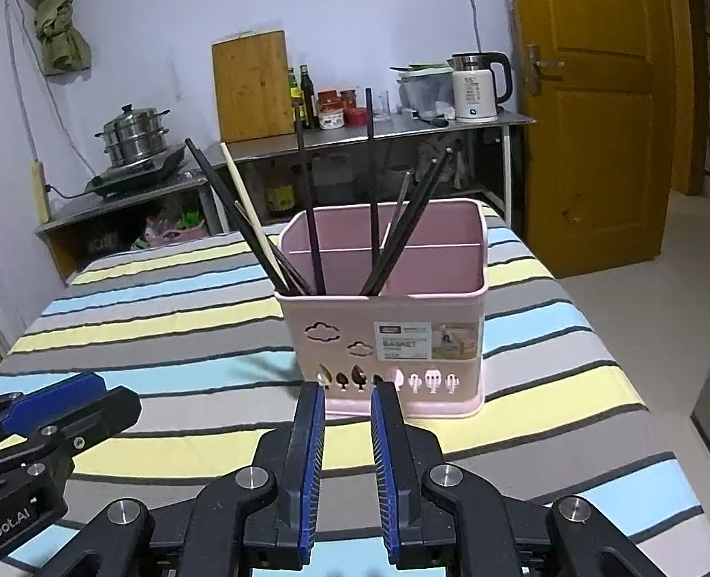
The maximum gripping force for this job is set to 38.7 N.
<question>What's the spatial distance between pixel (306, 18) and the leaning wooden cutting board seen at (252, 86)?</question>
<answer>1.2 ft.</answer>
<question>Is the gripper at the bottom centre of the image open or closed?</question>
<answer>Open</answer>
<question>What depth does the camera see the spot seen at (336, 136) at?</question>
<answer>4.5 ft.</answer>
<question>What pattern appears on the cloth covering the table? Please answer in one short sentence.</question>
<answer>The cloth has stripes of yellow, light blue and grey separated by dark lines.</answer>
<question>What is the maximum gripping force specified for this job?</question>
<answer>38.7 N</answer>
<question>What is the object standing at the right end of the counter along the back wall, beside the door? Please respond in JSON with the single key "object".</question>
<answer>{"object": "electric kettle"}</answer>
